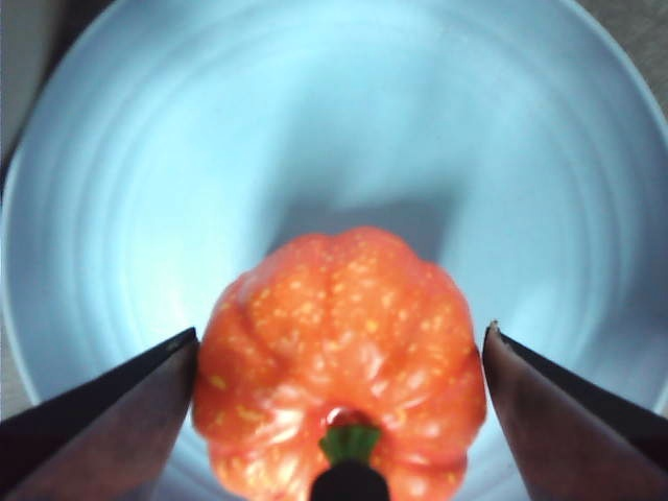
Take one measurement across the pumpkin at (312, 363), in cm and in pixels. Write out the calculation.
True span ≈ 7.0 cm
Endpoints: (199, 363), (479, 363)
Apparent span = 479 - 199 = 280 px
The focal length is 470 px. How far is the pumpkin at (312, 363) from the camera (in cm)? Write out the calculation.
Distance = focal length × true span / apparent span = 470 × 7.0 / 280 = 11.8 cm
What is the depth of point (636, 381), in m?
0.15
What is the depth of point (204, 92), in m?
0.15
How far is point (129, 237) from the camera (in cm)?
16.0
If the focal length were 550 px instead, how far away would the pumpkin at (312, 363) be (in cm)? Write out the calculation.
Distance = focal length × true span / apparent span = 550 × 7.0 / 280 = 13.8 cm
